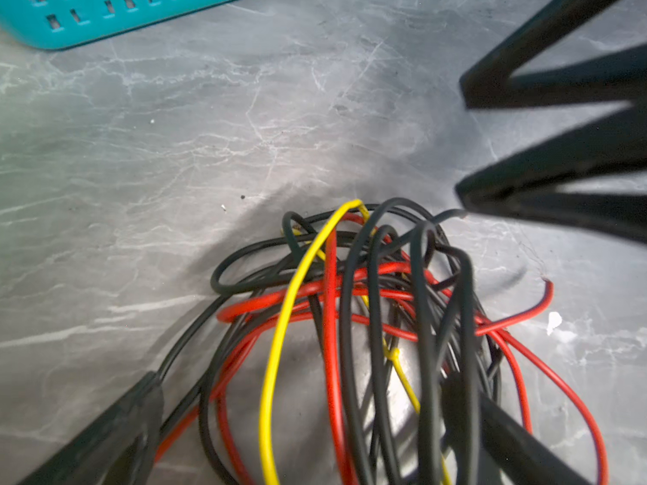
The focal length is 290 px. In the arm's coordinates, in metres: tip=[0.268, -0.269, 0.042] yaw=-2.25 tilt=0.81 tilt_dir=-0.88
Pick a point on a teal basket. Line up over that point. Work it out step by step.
Teal basket: pixel (57, 10)
Where the gripper would land: (292, 375)
Gap right in the image: about -0.101 m
Gap up in the image: about 0.132 m
Image right, in the arm's axes = (cos(yaw), sin(yaw)) = (cos(-2.25), sin(-2.25)) = (-0.628, -0.778)
Image up, in the arm's axes = (-sin(yaw), cos(yaw)) = (0.778, -0.628)
Move = gap right * image right + gap up * image up = -0.101 * (-0.628, -0.778) + 0.132 * (0.778, -0.628) = (0.166, -0.004) m
Target = tip + move = (0.268, -0.269) + (0.166, -0.004) = (0.434, -0.273) m
Distance to move = sqrt(0.166^2 + (-0.004)^2) = 0.166 m
Lined up already (within 0.02 m)? 0.166 >= 0.02, so no
